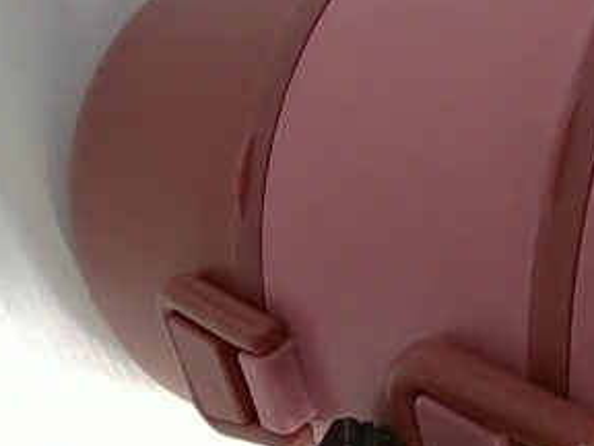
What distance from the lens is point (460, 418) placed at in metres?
0.116

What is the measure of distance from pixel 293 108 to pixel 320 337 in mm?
42

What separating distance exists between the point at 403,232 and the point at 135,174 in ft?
0.302

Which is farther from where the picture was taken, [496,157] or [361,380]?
[361,380]

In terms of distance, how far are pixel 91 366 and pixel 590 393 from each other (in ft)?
0.565

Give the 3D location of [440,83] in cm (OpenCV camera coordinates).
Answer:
(2.2, -2.1, 12.6)

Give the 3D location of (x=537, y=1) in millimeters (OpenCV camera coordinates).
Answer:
(35, -32, 117)

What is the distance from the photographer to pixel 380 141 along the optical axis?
133 mm

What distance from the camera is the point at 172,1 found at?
22.0cm

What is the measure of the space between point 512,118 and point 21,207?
0.499 feet

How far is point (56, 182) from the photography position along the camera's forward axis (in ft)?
0.754

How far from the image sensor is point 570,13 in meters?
0.111

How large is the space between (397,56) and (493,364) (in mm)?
53

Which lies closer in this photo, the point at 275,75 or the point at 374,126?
the point at 374,126

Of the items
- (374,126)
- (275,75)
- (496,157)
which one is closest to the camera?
(496,157)

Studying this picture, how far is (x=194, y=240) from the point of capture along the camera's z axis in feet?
0.575

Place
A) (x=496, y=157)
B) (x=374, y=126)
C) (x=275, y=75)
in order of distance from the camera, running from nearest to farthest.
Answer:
1. (x=496, y=157)
2. (x=374, y=126)
3. (x=275, y=75)

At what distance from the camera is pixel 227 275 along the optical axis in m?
0.165

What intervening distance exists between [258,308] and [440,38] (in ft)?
0.202

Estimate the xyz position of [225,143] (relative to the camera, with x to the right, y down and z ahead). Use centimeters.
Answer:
(-1.4, -1.5, 16.7)

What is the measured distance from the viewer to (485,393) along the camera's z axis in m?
0.111

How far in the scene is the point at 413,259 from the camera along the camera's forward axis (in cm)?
12.5
